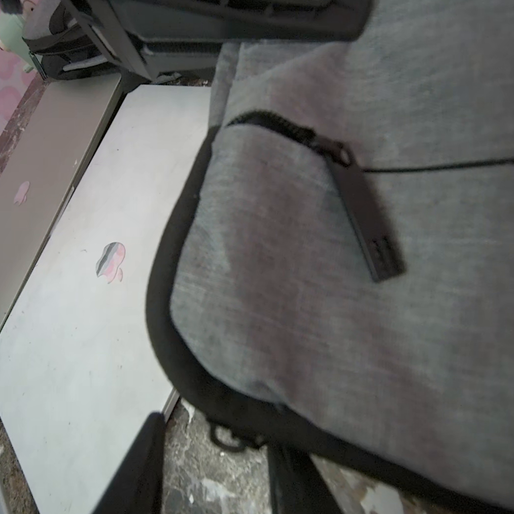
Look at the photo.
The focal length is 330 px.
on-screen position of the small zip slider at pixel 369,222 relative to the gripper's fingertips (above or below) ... above
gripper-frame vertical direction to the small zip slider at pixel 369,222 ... up
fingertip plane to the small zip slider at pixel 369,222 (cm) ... 2
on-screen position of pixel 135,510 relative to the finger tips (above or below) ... below
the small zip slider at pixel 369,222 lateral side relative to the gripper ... right
